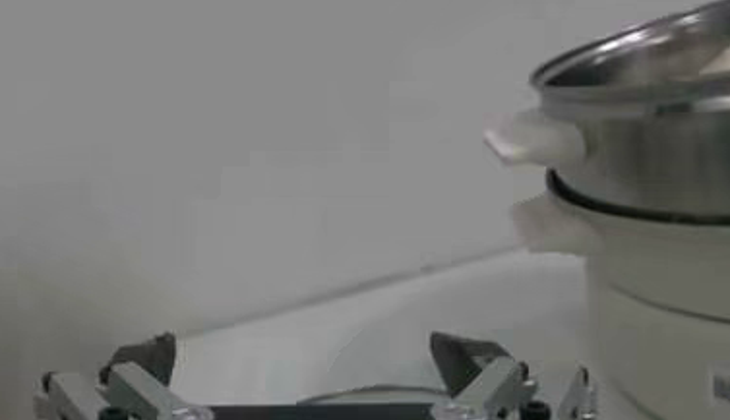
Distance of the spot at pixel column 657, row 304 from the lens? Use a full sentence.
The picture puts the spot at pixel column 657, row 304 at a depth of 0.381 meters.

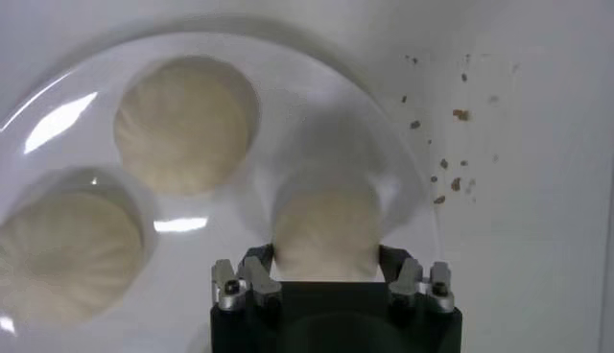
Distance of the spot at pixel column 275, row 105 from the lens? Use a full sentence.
The picture puts the spot at pixel column 275, row 105 at a depth of 0.221 meters.

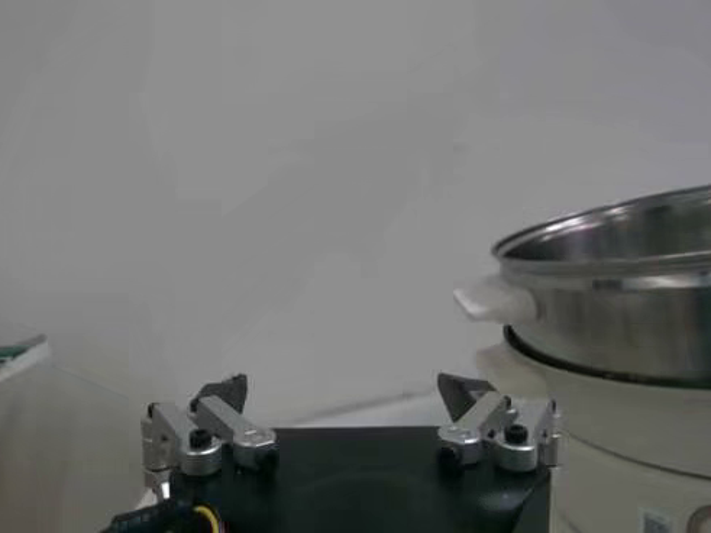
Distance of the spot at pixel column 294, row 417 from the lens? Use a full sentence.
The picture puts the spot at pixel column 294, row 417 at a depth of 0.693 meters.

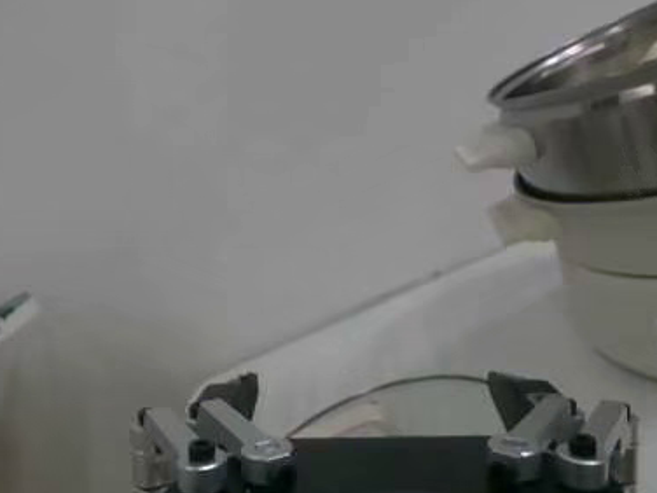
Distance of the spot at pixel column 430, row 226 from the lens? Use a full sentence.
The picture puts the spot at pixel column 430, row 226 at a depth of 0.737 meters.

